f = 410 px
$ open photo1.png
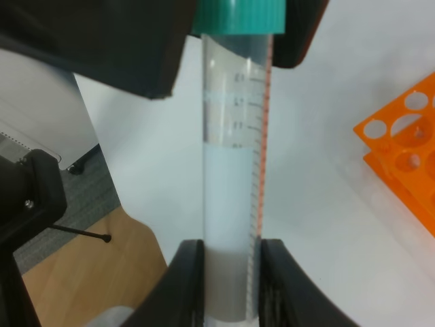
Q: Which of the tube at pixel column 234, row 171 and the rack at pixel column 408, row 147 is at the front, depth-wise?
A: the tube
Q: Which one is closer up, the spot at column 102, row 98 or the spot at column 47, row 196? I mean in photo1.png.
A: the spot at column 47, row 196
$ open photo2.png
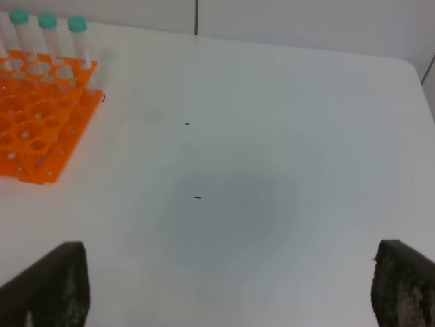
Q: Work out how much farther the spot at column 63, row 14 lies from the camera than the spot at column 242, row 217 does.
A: about 25.6 cm
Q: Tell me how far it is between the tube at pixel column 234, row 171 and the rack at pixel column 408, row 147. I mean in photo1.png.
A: about 25.6 cm
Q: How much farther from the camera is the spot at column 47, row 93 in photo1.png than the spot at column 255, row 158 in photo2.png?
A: 100.4 cm
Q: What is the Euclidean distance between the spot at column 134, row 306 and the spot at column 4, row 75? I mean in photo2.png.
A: about 32.0 cm
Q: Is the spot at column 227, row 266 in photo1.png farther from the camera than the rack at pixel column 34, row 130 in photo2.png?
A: no
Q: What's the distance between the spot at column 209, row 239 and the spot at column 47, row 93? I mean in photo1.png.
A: about 158.6 cm
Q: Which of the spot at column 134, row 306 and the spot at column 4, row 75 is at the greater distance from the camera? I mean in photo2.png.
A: the spot at column 4, row 75
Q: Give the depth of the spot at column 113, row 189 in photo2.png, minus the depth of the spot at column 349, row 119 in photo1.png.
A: 7.4 cm
